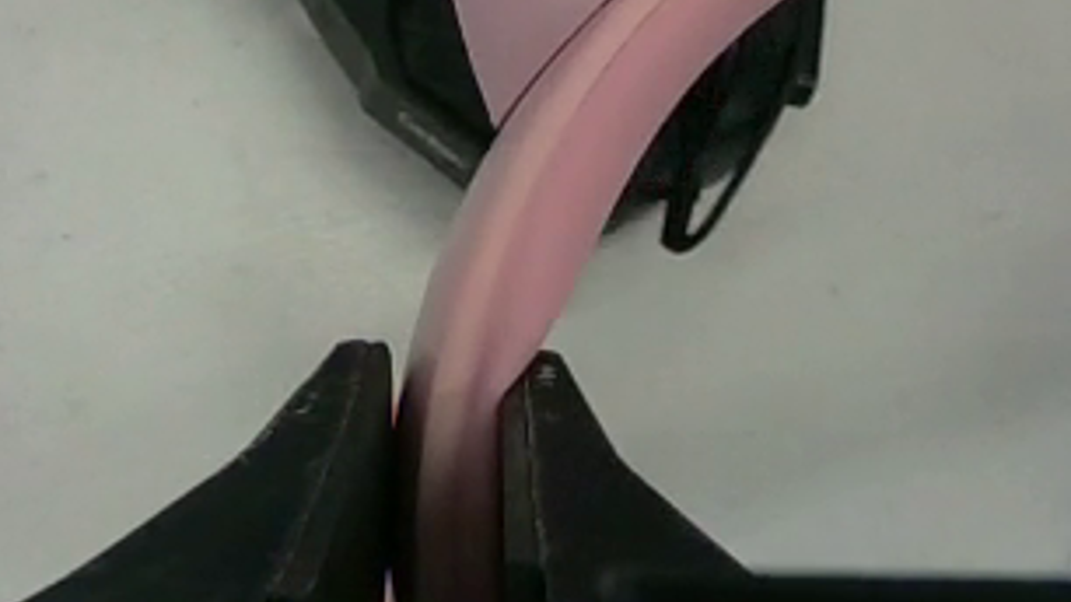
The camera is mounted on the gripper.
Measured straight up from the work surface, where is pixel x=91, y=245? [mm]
0 millimetres

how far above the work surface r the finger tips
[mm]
225 millimetres

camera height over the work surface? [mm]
371 millimetres

